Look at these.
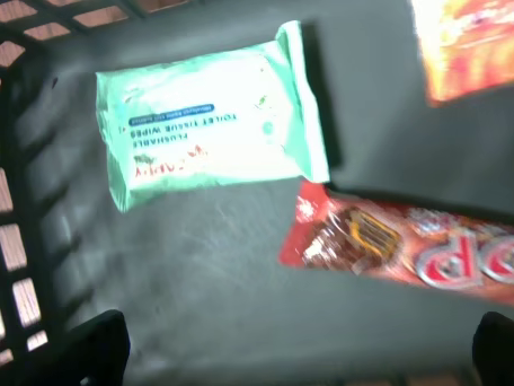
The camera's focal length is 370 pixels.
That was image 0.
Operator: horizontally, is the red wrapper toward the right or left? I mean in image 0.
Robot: right
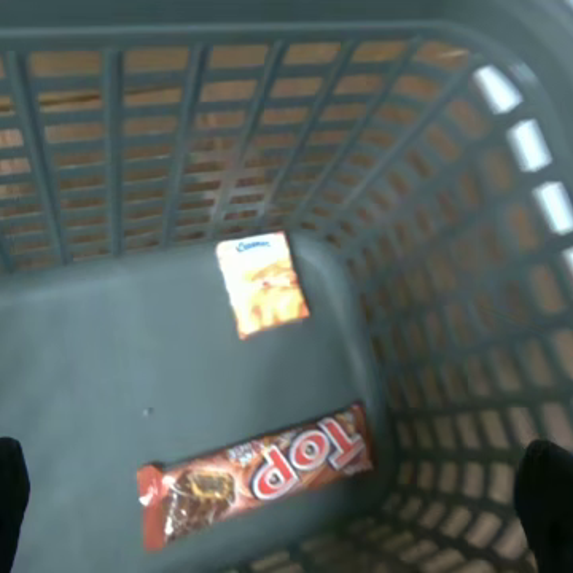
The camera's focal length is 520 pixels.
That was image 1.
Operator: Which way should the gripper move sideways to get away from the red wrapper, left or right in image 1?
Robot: right
